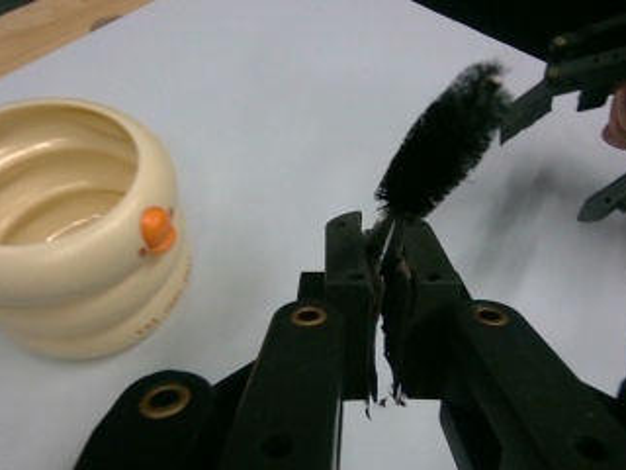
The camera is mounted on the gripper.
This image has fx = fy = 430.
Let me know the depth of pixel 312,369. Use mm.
62
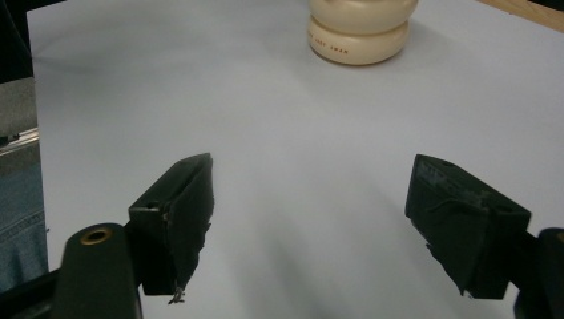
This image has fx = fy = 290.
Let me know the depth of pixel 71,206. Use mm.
207
